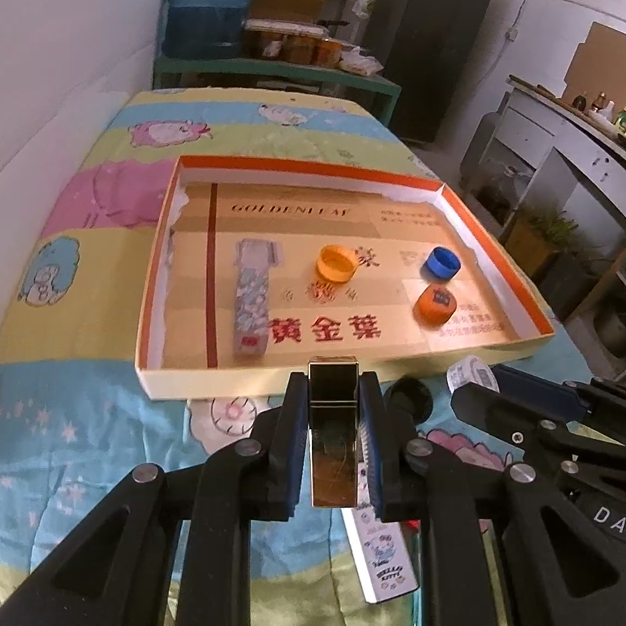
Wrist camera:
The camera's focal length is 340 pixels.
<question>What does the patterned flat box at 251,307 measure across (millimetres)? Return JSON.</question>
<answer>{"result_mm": 20}</answer>
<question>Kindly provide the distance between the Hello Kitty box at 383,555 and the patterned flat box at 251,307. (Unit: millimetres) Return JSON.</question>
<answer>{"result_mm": 152}</answer>
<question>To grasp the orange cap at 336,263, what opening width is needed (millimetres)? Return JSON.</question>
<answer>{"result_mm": 30}</answer>
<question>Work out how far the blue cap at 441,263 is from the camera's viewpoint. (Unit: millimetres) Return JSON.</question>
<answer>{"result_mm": 303}</answer>
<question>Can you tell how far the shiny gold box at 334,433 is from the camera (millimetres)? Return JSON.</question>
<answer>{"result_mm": 112}</answer>
